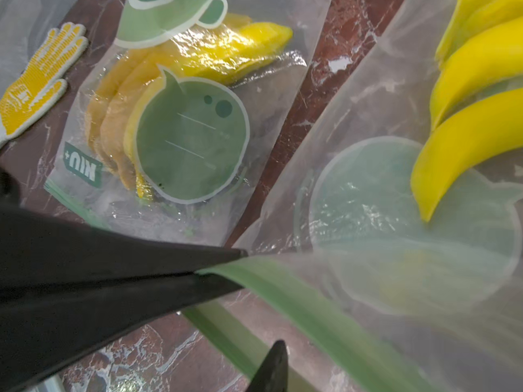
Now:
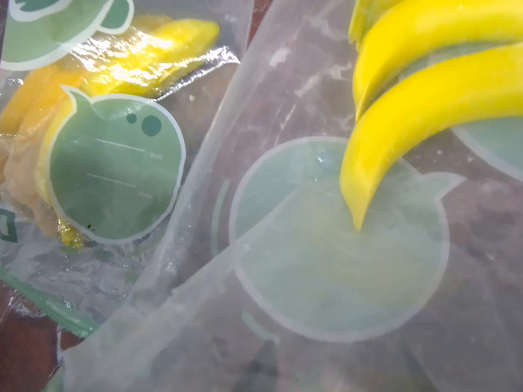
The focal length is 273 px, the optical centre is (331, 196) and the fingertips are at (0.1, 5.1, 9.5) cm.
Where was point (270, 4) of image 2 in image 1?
[339, 17]
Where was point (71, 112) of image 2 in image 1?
[161, 87]
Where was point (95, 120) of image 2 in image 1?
[179, 97]
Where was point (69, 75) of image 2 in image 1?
[165, 57]
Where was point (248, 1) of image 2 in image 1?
[321, 12]
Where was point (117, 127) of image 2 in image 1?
[195, 105]
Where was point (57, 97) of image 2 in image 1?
[152, 73]
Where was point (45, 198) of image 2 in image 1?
[130, 155]
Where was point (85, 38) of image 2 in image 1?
[184, 29]
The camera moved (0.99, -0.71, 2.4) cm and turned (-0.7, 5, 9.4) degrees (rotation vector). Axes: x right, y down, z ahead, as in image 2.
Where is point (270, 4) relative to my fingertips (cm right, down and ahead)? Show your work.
Same point in image 1: (339, 17)
Lens distortion: small, but non-square pixels can throw off triangulation
Estimated depth ≈ 21.9 cm
Right of the camera ≈ -4.9 cm
Down from the camera ≈ -14.4 cm
From the fingertips = (right, down, depth) - fingertips = (-4.9, -14.4, 21.9) - (0.1, 5.1, 9.5) = (-5.0, -19.5, 12.4) cm
Between the fingers? no
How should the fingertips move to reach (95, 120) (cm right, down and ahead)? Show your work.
Same point in image 1: (179, 97)
Lens distortion: small
With the camera's turn undone = (179, 97) rotated by (0.7, -5, -9.4) degrees = (130, 117)
Parallax in x = 130 - 95 = 35 px
Pixels from centre = 130 - 331 = -201 px
Depth = (focal length × move right - pixels from centre × move ahead) / parallax = (273 × 0.99 - (-201) × 2.4) / 35 = (270.27 - (-482.4)) / 35 = 752.67 / 35 = 21.5 cm
Right of the camera ≈ -18.7 cm
Down from the camera ≈ -5.6 cm
From the fingertips = (right, down, depth) - fingertips = (-18.7, -5.6, 21.5) - (0.1, 5.1, 9.5) = (-18.8, -10.7, 12.0) cm
Between the fingers? no
